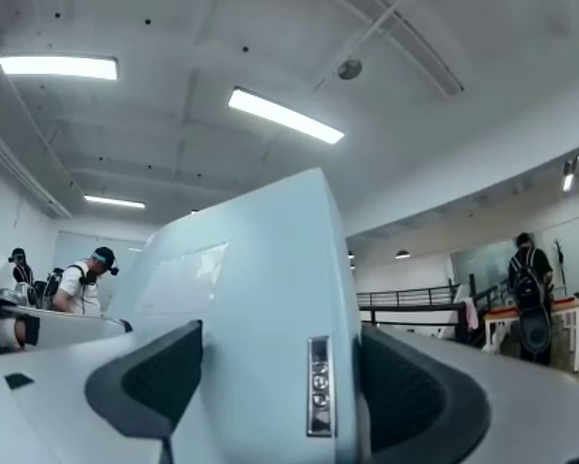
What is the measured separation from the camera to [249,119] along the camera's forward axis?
3012 millimetres

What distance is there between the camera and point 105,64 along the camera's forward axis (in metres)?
1.055

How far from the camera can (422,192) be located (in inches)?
101.75

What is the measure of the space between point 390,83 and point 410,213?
69.20 inches

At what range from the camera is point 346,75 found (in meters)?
1.433

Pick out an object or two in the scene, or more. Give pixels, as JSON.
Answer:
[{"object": "board", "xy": [246, 322]}]

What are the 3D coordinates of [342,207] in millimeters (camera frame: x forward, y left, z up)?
(3877, -986, 440)

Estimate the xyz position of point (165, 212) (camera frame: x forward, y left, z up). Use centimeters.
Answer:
(548.5, 351.4, 53.6)

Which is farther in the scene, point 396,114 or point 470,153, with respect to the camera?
point 396,114

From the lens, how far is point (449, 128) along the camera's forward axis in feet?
7.323

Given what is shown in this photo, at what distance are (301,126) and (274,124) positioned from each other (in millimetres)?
1317

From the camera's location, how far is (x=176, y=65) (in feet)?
6.456

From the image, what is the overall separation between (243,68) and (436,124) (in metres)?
2.614

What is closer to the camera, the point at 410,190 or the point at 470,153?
the point at 470,153

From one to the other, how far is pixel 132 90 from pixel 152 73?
48.0 cm

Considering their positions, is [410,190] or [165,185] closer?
[410,190]

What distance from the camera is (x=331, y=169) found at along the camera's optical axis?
4.214m

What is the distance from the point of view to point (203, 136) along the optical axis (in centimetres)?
331.7
